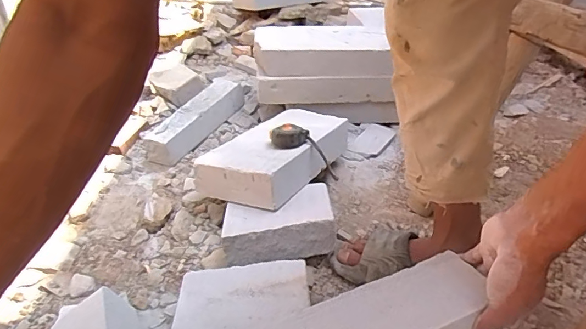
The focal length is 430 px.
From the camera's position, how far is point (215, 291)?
26.25 inches

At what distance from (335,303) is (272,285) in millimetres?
241

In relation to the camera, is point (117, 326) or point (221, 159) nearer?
point (117, 326)

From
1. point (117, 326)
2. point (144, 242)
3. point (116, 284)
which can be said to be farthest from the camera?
point (144, 242)

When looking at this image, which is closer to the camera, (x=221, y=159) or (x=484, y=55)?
(x=484, y=55)

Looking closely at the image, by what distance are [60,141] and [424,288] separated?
0.383 m

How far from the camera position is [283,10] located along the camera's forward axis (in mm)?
1858

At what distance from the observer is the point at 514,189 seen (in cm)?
102.0

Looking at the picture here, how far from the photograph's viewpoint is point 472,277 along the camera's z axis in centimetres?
48.4

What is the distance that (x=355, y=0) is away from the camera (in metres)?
2.285

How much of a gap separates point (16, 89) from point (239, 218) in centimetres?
55.8

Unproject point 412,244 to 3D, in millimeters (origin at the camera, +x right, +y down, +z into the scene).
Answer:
(205, 137, 753)

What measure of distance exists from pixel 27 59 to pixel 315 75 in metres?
0.906

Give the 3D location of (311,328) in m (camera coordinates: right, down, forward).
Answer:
(0.017, 0.161, 0.427)

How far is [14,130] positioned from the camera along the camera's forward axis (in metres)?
0.256

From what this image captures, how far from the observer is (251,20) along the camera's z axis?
73.97 inches

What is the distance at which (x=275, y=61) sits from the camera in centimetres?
108.7

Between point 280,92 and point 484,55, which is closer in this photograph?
point 484,55

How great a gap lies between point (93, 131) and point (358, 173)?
2.713 feet

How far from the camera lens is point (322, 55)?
3.682ft

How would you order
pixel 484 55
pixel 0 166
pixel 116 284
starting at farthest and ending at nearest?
pixel 116 284 > pixel 484 55 > pixel 0 166

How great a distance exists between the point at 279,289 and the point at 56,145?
0.474 m

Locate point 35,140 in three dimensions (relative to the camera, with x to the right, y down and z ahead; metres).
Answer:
(-0.160, -0.015, 0.262)
